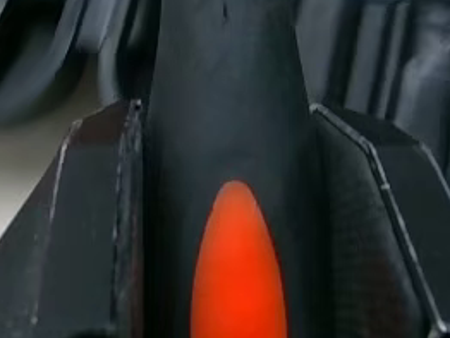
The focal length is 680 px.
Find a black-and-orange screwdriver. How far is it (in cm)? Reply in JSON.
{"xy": [239, 316], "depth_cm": 7.3}
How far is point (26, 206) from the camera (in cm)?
7.0
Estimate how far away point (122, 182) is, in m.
0.071
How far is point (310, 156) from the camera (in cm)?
8.4
